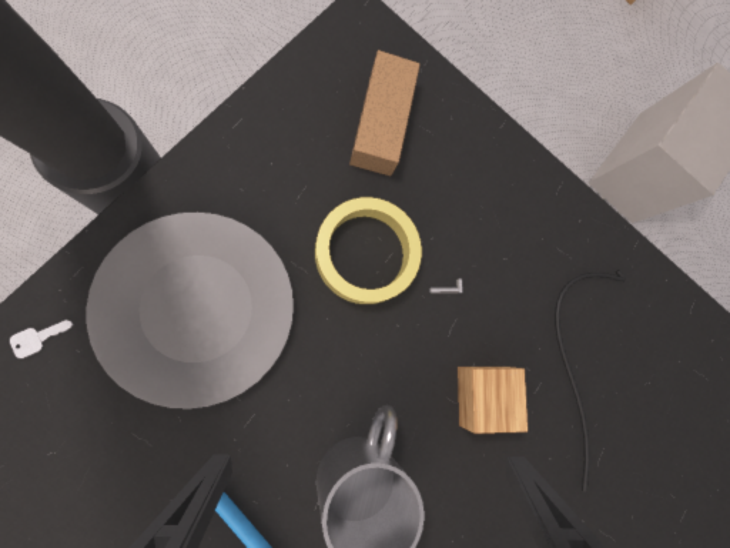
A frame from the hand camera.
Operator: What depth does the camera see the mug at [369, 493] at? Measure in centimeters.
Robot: 37.4 cm
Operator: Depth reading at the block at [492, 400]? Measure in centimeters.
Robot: 37.4 cm
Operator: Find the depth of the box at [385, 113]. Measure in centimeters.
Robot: 40.0 cm
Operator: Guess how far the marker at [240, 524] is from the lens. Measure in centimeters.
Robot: 34.5 cm
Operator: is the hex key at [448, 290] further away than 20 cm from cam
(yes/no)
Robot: Yes
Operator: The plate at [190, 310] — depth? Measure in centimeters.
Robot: 37.3 cm
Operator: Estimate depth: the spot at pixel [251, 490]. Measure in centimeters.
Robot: 36.3 cm
